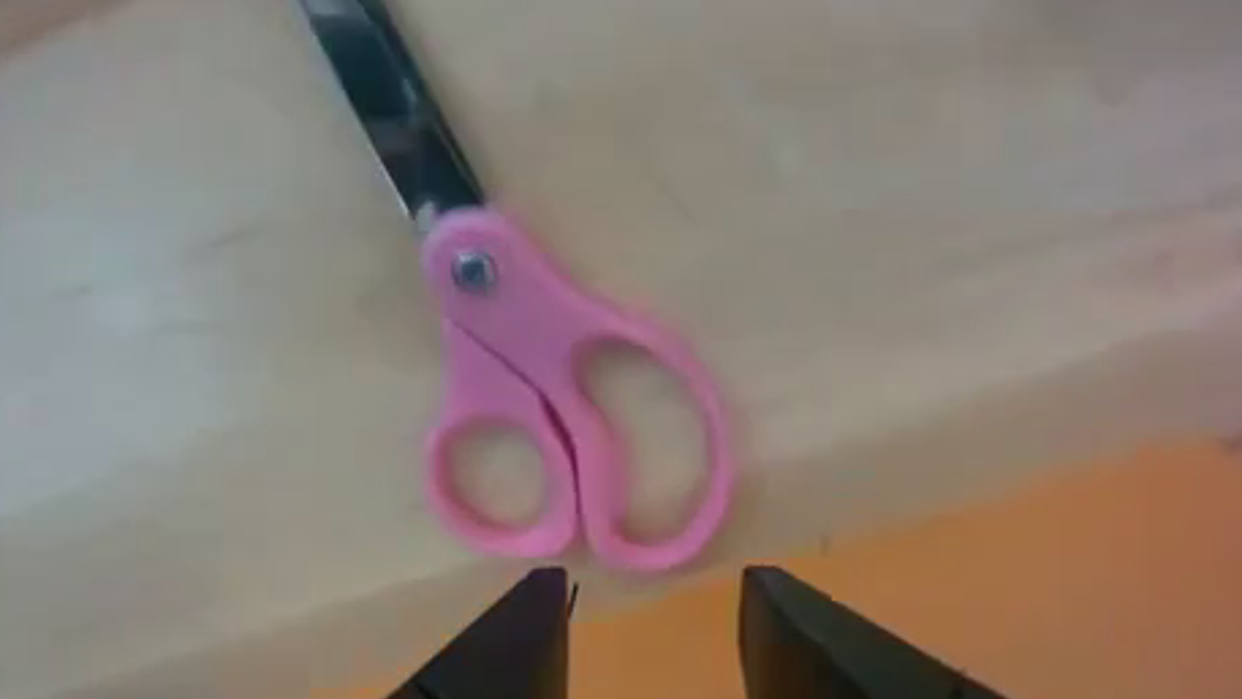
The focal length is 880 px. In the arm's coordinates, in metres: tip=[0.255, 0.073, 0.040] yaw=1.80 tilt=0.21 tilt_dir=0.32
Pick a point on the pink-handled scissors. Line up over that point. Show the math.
Pink-handled scissors: at (525, 325)
Spot straight below the gripper: (629, 389)
Error right in the image ≈ -0.019 m
Error up in the image ≈ 0.013 m
Image right, in the arm's axes = (cos(yaw), sin(yaw)) = (cos(1.80), sin(1.80)) = (-0.227, 0.974)
Image up, in the arm's axes = (-sin(yaw), cos(yaw)) = (-0.974, -0.227)
Move = error right * image right + error up * image up = -0.019 * (-0.227, 0.974) + 0.013 * (-0.974, -0.227) = (-0.008, -0.021) m
New position = tip + move = (0.255, 0.073) + (-0.008, -0.021) = (0.247, 0.052) m
Length of the move = sqrt((-0.008)^2 + (-0.021)^2) = 0.022 m
Lined up to begin with (within 0.02 m)? 0.022 >= 0.02, so no
